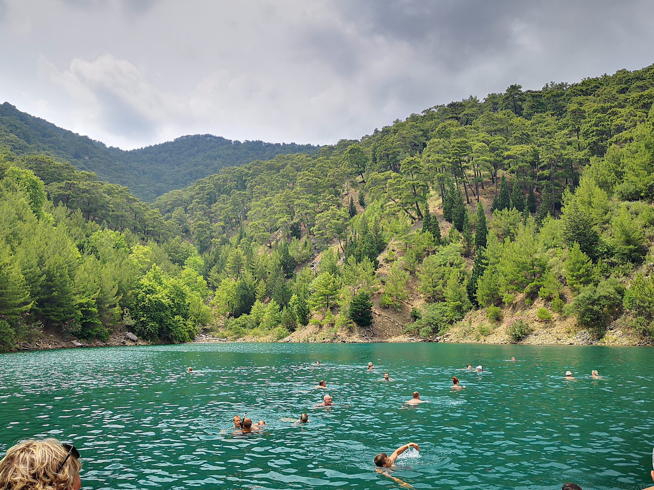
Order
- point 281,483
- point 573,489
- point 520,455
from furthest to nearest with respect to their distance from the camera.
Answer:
point 520,455 → point 281,483 → point 573,489

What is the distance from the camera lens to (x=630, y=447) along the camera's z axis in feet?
50.1

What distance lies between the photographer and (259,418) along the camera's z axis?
2089cm

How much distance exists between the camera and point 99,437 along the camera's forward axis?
17.1 metres

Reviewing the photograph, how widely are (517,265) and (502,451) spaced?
235 feet

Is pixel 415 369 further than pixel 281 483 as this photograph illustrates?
Yes

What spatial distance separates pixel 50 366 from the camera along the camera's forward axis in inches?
1629

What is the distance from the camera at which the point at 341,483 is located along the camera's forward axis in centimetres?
1239

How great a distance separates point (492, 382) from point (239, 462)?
2283 cm

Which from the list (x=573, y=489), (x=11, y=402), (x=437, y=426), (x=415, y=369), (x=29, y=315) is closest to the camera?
(x=573, y=489)

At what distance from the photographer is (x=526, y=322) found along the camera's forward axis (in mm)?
76154

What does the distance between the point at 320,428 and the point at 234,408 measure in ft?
20.7

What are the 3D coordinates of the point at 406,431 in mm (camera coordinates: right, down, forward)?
(3280, 7796, 18214)

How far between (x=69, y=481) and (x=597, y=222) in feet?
295

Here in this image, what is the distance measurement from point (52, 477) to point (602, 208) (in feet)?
299

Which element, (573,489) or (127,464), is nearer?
(573,489)

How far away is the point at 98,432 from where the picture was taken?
17744 mm

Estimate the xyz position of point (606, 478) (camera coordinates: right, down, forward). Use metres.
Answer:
(7.82, 6.58, 12.48)

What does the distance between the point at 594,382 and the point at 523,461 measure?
19.2 meters

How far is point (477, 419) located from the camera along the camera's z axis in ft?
67.2

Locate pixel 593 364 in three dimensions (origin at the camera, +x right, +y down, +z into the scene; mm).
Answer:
(23547, 10597, 39512)

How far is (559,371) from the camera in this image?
119 ft

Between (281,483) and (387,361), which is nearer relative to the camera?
(281,483)
